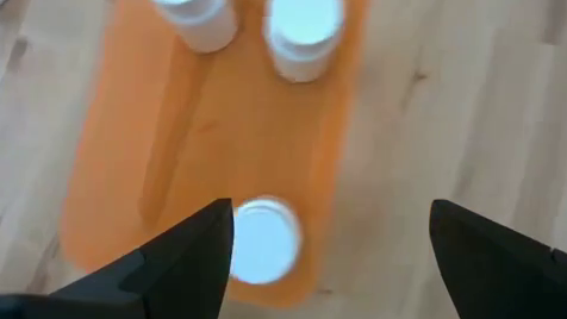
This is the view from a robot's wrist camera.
Operator: distance camera the orange basket at (212, 120)
No need to be exact. Reply in plain English.
Robot: Looking through the camera, the orange basket at (212, 120) is about 26 cm away.
Operator: What's farther from the viewpoint: point (306, 154) or point (486, 293)? Reply in plain English.
Robot: Of point (306, 154) and point (486, 293), the more distant from the viewpoint is point (306, 154).
Operator: Looking at this photo, what's the depth of point (360, 43)? No need to be exact. Reply in plain English.
Robot: Point (360, 43) is at a depth of 26 cm.
Operator: Estimate depth: point (161, 98). No need to be exact. Reply in plain English.
Robot: The camera is separated from point (161, 98) by 26 cm.
Operator: Length of the straight line joining point (360, 43) and point (465, 64)? No need to be exact. Reply in plain English.
Robot: Taking depth into account, point (360, 43) and point (465, 64) are 7 cm apart.
Operator: Taking depth into account, what's the distance between the orange basket at (212, 120) and point (32, 242)? No need to be exact. Reply in plain English.
Robot: From the orange basket at (212, 120) to point (32, 242) it is 14 cm.
